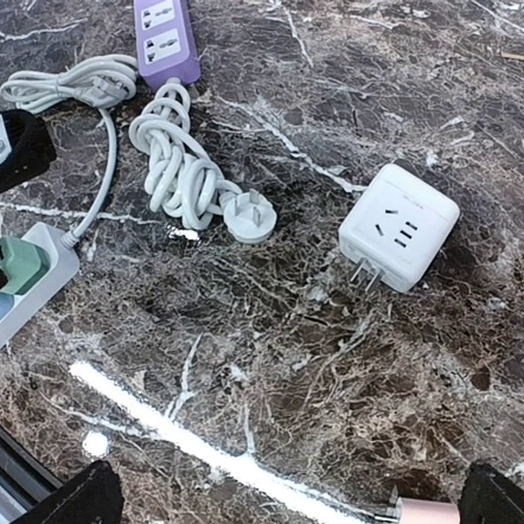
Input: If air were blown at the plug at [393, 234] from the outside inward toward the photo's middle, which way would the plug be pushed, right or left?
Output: Left.
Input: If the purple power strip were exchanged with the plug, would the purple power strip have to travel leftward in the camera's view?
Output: No.
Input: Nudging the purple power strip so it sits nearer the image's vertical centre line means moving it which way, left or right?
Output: Right.
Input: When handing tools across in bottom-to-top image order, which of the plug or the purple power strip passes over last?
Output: The purple power strip.
